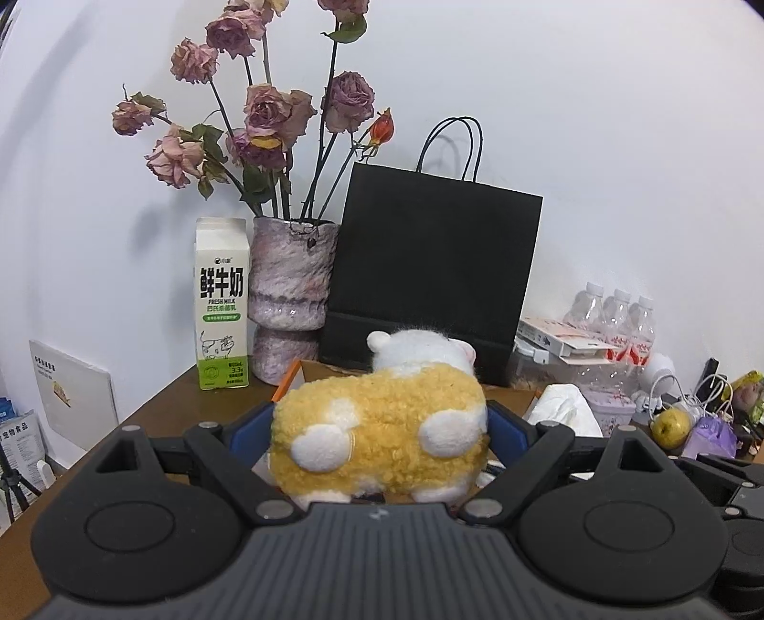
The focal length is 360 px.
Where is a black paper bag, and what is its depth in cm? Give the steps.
Location: (430, 267)
Opposite edges: (339, 230), (531, 265)
Span in pixels = √((531 - 339)² + (265 - 230)²) = 195 px
Actual span ≈ 25.2 cm
Distance = focal length · actual span / span in pixels = 360 · 25.2 / 195 = 46.5 cm
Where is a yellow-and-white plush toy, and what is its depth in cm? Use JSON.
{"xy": [382, 429], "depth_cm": 12.2}
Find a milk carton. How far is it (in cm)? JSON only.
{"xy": [222, 305], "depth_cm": 43.5}
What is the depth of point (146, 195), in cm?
56.1
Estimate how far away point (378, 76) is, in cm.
48.1
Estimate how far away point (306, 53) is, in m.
0.474
